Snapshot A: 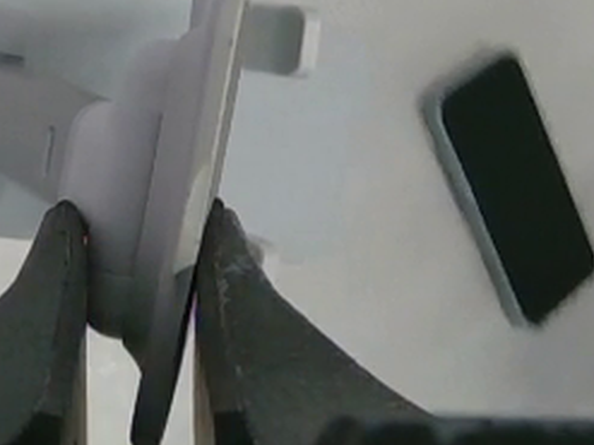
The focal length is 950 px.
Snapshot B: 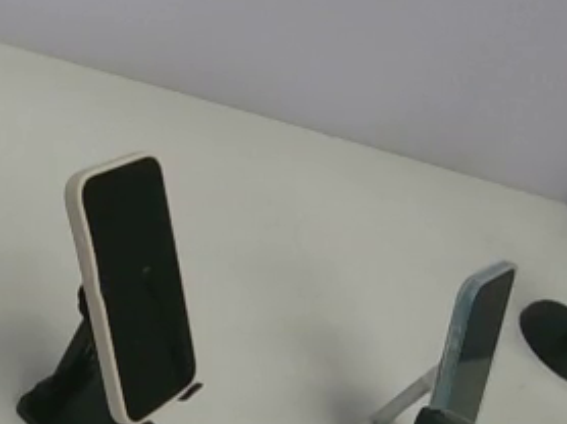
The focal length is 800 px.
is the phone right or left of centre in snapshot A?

right

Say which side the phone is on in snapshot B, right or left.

left

